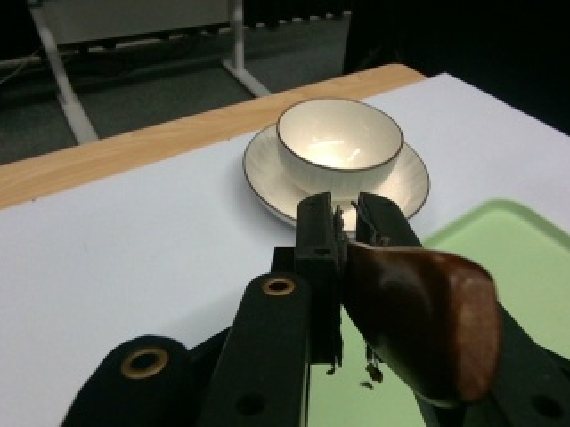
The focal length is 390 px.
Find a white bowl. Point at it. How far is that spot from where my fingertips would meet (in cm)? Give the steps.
Where the fingertips would meet: at (341, 239), depth ≈ 11.4 cm
White bowl: at (341, 137), depth ≈ 39.5 cm
Forward = object depth - fingertip depth = 39.5 - 11.4 = 28.1 cm
Right of the fingertips ≈ 2.4 cm
Down from the fingertips ≈ -8.5 cm
Distance = sqrt(forward^2 + right^2 + down^2) = sqrt(28.1^2 + 2.4^2 + (-8.5)^2) = 29.5 cm
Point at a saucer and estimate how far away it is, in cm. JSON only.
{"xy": [403, 189], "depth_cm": 38.5}
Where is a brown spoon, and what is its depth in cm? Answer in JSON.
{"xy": [423, 306], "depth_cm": 5.9}
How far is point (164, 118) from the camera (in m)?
1.58
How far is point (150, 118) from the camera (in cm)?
157.1
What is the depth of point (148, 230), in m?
0.34
